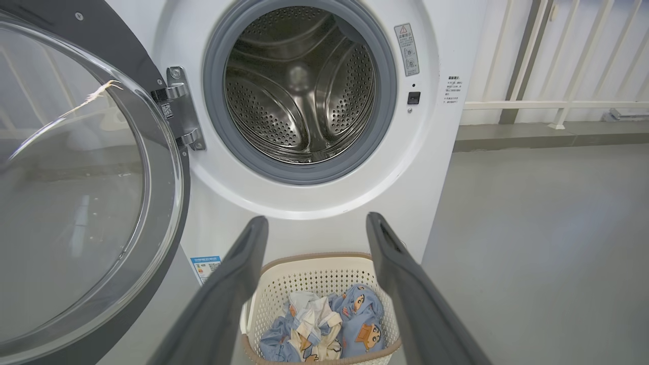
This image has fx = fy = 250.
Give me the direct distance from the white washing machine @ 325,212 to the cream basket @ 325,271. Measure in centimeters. Close to 13.8 cm.
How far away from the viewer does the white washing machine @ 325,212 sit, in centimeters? The depth is 53.7 cm.
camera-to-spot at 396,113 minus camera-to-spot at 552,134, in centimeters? Around -92.5 cm, I think.
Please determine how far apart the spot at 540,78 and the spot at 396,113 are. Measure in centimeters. Around 150.1 cm.
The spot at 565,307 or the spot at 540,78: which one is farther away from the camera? Looks like the spot at 540,78.
